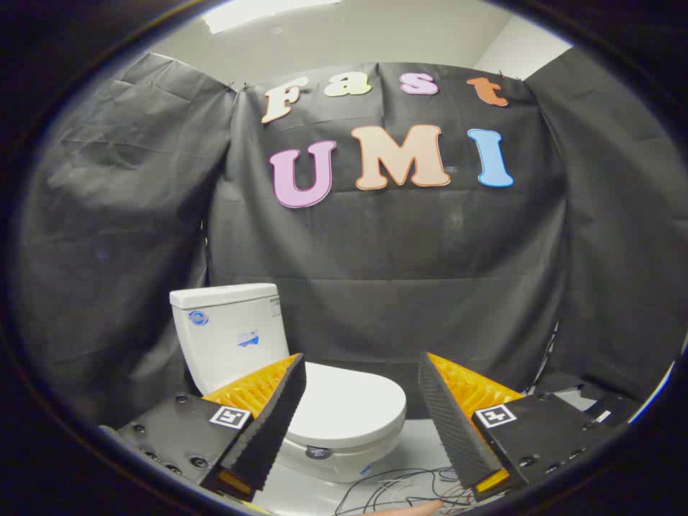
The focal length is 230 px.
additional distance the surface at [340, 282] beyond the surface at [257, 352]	26 cm
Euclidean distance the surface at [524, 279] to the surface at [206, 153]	158 cm
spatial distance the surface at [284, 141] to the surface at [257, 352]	99 cm
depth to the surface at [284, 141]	94 cm
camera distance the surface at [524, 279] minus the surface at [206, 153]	-17 cm
